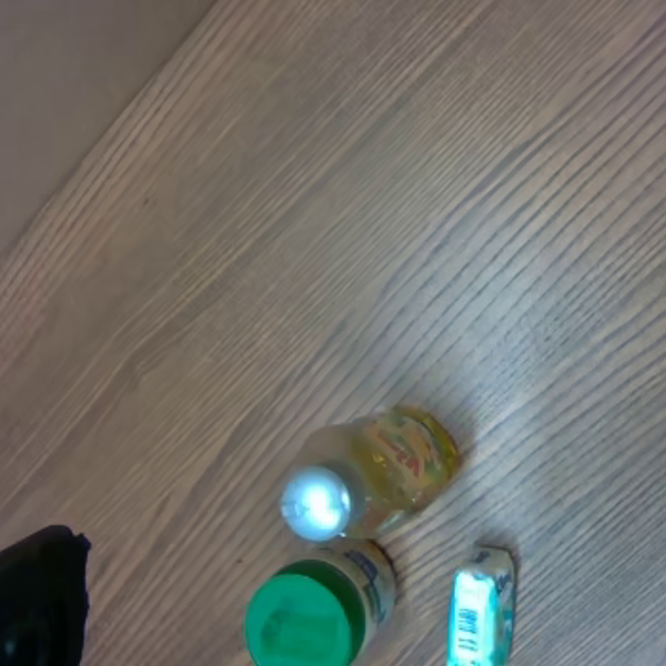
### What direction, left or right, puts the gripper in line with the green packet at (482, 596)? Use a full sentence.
From the hand's current position, the green packet at (482, 596) is to the right.

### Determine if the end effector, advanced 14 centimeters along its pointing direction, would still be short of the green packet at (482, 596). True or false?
true

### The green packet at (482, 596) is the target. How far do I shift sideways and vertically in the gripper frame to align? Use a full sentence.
To center the green packet at (482, 596) on the tool axis, the gripper moves 3.9 centimeters to the right and 20.4 centimeters down.

